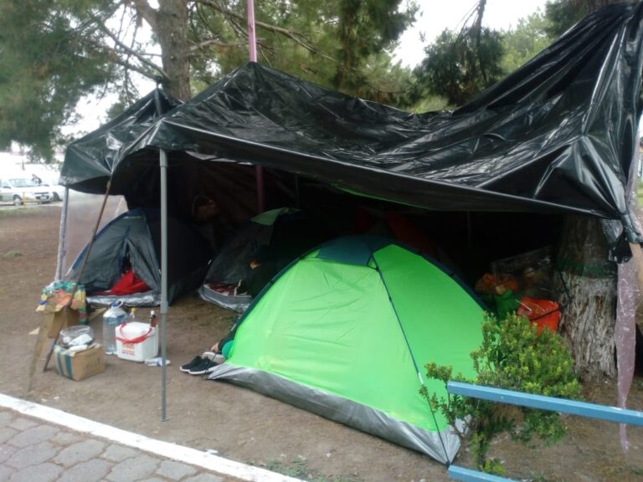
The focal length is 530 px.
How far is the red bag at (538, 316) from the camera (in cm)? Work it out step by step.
Edges: (517, 310), (560, 317)
True span parallel to the image plane ≈ 35.1 cm
Span in pixels = √((560 - 517)² + (317 - 310)²) = 44 px
Depth = focal length × true span / span in pixels = 530 × 35.1 / 44 = 422.8 cm
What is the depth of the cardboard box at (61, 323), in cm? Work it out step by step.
Edges: (44, 326), (80, 315)
True span parallel to the image plane ≈ 34.5 cm
Span in pixels = √((80 - 44)² + (326 - 315)²) = 38 px
Depth = focal length × true span / span in pixels = 530 × 34.5 / 38 = 481.2 cm
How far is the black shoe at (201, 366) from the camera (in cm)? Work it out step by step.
Edges: (188, 373), (218, 364)
True span parallel to the image plane ≈ 27.3 cm
Span in pixels = √((218 - 188)² + (373 - 364)²) = 31 px
Depth = focal length × true span / span in pixels = 530 × 27.3 / 31 = 466.7 cm
